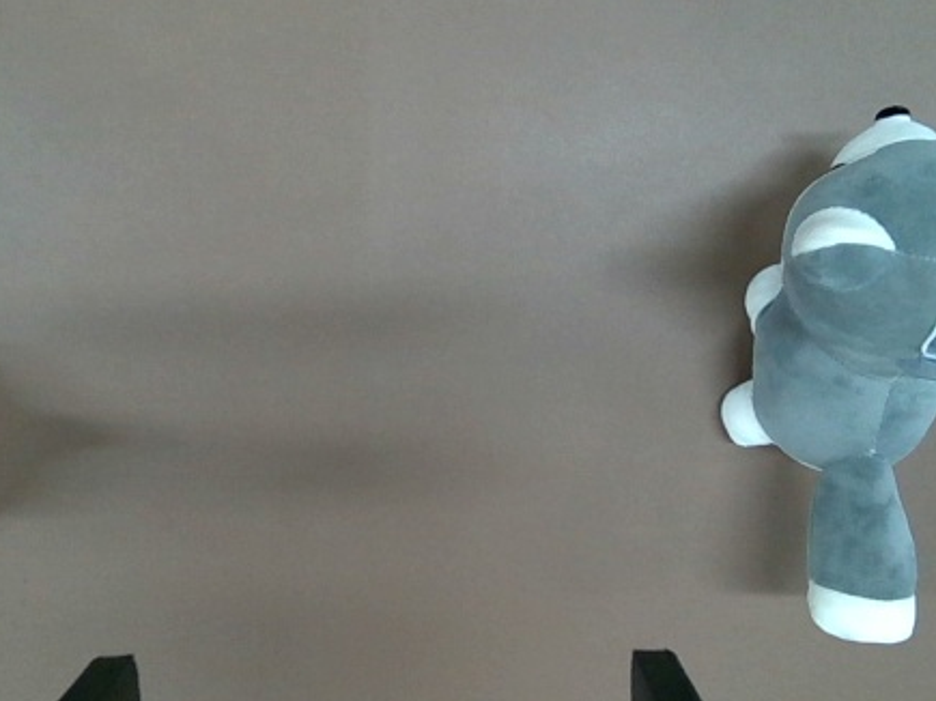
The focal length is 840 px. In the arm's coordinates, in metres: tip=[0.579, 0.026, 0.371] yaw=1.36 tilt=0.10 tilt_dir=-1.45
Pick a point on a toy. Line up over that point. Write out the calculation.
Toy: at (926, 246)
Going straight down, the gripper lands at: (473, 369)
Offset right in the picture ≈ 0.199 m
Offset up in the picture ≈ 0.078 m
Picture right, in the arm's axes = (cos(yaw), sin(yaw)) = (cos(1.36), sin(1.36)) = (0.209, 0.978)
Picture up, in the arm's axes = (-sin(yaw), cos(yaw)) = (-0.978, 0.209)
Move = offset right × picture right + offset up × picture up = 0.199 × (0.209, 0.978) + 0.078 × (-0.978, 0.209) = (-0.035, 0.211) m
New position = tip + move = (0.579, 0.026) + (-0.035, 0.211) = (0.544, 0.237) m
Length of the move = √((-0.035)² + 0.211²) = 0.214 m
Lined up before the move (within 0.02 m)? 0.214 ≥ 0.02, so no
